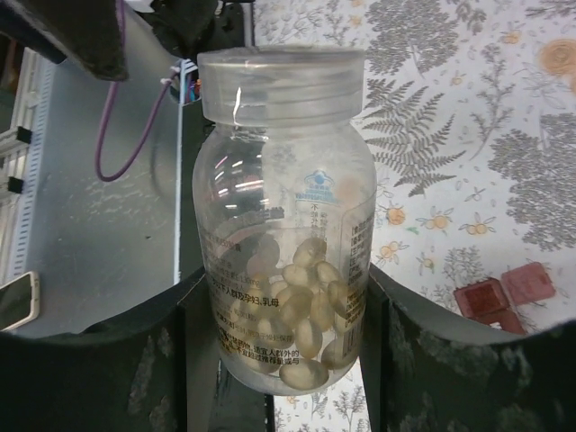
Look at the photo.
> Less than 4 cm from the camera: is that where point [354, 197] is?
Nope
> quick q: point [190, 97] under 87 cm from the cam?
Yep
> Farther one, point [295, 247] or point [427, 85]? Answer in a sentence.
When point [295, 247] and point [427, 85] are compared by camera distance, the farther is point [427, 85].
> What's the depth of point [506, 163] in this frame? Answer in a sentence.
The distance between the lens and point [506, 163] is 33.9 cm.
